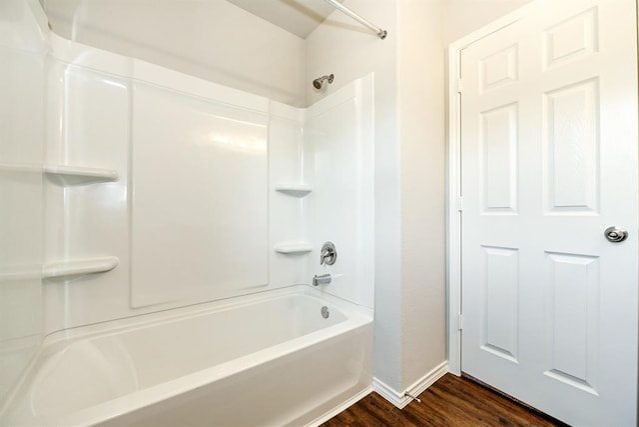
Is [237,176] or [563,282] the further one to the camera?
[237,176]

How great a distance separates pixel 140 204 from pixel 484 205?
1966 mm

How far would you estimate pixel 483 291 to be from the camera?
1.50 metres

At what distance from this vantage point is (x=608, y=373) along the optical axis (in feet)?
3.59

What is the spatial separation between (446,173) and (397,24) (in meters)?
0.91

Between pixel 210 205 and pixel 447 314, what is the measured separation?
66.4 inches

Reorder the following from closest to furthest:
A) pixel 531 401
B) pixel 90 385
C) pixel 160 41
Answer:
pixel 90 385 < pixel 531 401 < pixel 160 41

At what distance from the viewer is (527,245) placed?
1326 mm

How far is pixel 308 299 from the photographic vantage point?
1.88m

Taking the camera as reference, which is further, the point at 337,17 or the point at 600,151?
the point at 337,17

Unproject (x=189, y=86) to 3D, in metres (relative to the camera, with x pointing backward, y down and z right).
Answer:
(-1.56, -0.78, -0.80)

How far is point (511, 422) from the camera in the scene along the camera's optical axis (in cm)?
124

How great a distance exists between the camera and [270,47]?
204 centimetres

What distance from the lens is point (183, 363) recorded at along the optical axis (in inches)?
57.7

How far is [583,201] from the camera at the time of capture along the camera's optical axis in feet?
3.77

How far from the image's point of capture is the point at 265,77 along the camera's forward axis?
2.01 m

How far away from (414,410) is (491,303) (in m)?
0.72

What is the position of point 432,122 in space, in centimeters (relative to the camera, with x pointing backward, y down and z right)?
(-158, -57, 71)

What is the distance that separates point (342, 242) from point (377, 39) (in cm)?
126

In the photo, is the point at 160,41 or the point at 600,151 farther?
the point at 160,41

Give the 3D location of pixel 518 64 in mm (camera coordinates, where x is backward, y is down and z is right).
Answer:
(-1353, -792, 1061)

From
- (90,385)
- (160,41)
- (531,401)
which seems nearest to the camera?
(90,385)

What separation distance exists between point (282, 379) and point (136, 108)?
1.58 metres
